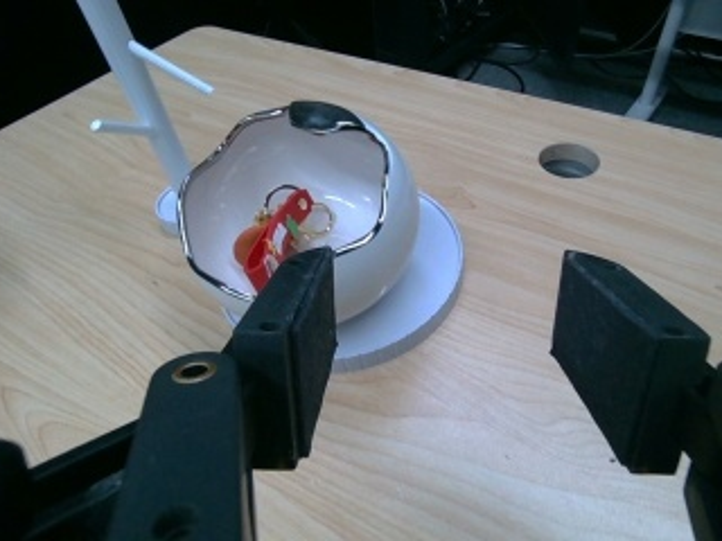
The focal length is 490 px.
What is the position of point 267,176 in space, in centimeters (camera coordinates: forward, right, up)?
(32.5, -6.0, 6.1)

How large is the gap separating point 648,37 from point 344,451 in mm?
1949

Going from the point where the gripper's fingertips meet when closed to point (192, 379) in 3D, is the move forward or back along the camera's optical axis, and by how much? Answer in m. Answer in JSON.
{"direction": "back", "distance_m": 0.042}

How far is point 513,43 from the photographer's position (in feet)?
6.074

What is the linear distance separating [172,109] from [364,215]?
1.078ft

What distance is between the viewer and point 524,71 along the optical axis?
1709 millimetres

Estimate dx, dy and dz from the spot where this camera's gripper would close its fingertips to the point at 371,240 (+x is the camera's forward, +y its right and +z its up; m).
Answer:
(0.127, -0.014, 0.021)

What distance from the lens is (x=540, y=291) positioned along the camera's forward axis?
31.1 centimetres

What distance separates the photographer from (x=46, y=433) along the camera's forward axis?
0.300 m

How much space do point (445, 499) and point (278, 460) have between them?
0.615 ft

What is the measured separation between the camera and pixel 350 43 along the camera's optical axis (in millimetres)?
1550

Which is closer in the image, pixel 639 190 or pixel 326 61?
pixel 639 190

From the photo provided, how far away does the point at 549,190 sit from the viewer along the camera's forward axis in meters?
0.375

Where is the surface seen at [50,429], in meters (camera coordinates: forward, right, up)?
(0.302, -0.180, -0.093)

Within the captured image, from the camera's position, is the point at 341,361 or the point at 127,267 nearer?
the point at 341,361

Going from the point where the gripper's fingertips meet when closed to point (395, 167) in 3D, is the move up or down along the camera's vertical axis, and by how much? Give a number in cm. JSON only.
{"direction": "up", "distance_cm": 6.0}

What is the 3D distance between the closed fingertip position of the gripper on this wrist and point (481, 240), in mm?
250

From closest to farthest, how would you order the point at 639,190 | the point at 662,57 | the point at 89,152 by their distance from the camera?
the point at 639,190
the point at 89,152
the point at 662,57

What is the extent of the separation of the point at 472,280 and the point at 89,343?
0.847 feet

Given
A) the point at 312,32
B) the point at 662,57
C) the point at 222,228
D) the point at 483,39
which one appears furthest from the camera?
the point at 483,39

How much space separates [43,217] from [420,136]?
33.5 cm

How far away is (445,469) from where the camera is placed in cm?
24.8

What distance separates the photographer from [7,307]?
1.233 ft

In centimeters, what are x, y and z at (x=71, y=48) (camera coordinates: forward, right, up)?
(88.4, -49.4, 38.2)

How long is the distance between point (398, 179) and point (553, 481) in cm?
17.1

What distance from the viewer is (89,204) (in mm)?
448

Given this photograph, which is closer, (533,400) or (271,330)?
(271,330)
